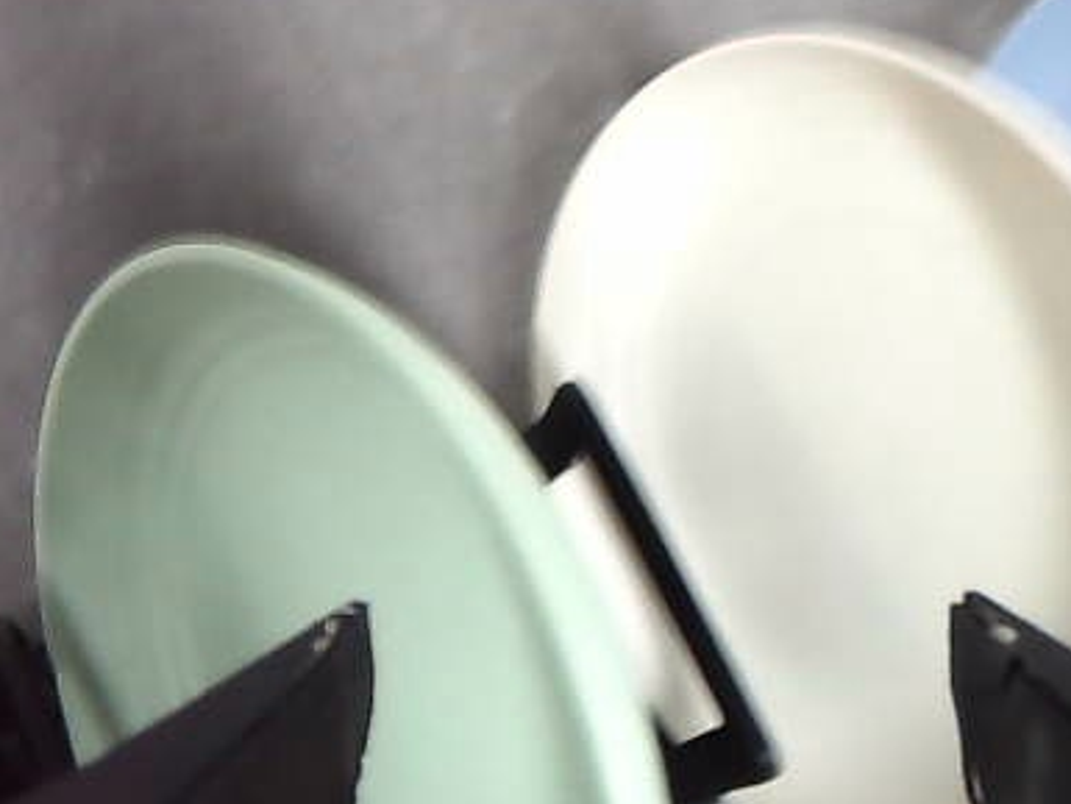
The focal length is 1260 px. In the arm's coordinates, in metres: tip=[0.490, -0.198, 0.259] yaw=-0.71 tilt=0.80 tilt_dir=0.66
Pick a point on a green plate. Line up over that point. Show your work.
Green plate: pixel (262, 460)
Going straight down, the gripper lands at: (565, 756)
Offset right in the picture ≈ -0.061 m
Offset up in the picture ≈ 0.068 m
Picture right, in the arm's axes = (cos(yaw), sin(yaw)) = (cos(-0.71), sin(-0.71)) = (0.758, -0.652)
Picture up, in the arm's axes = (-sin(yaw), cos(yaw)) = (0.652, 0.758)
Move = offset right × picture right + offset up × picture up = -0.061 × (0.758, -0.652) + 0.068 × (0.652, 0.758) = (-0.002, 0.091) m
New position = tip + move = (0.490, -0.198) + (-0.002, 0.091) = (0.488, -0.107) m
Length of the move = √((-0.002)² + 0.091²) = 0.091 m
Lined up before moving (within 0.02 m)? 0.091 ≥ 0.02, so no
